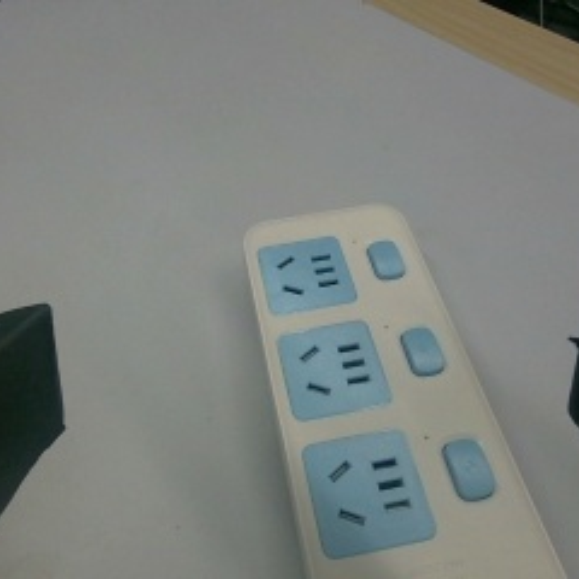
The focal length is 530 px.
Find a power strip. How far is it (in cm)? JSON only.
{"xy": [411, 500], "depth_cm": 15.7}
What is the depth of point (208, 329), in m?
0.229
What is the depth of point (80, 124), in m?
0.317
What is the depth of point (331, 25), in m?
0.371
